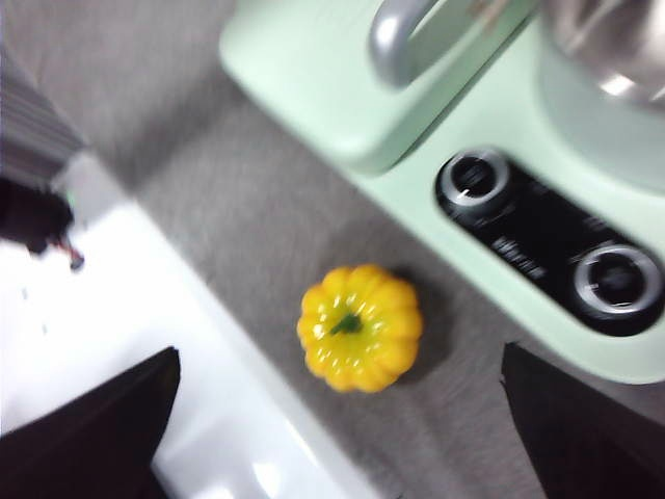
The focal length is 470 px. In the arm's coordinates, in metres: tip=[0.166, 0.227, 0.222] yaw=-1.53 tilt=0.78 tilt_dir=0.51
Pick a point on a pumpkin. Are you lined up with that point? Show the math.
Pumpkin: at (361, 327)
Going straight down, the gripper lands at: (467, 383)
Error right in the image ≈ -0.052 m
Error up in the image ≈ 0.030 m
Image right, in the arm's axes = (cos(yaw), sin(yaw)) = (cos(-1.53), sin(-1.53)) = (0.041, -0.999)
Image up, in the arm's axes = (-sin(yaw), cos(yaw)) = (0.999, 0.041)
Move = error right * image right + error up * image up = -0.052 * (0.041, -0.999) + 0.030 * (0.999, 0.041) = (0.028, 0.053) m
Goal = tip + move = (0.166, 0.227) + (0.028, 0.053) = (0.194, 0.280) m
Distance to move = sqrt(0.028^2 + 0.053^2) = 0.060 m
Lined up (within 0.02 m)? 0.060 >= 0.02, so no
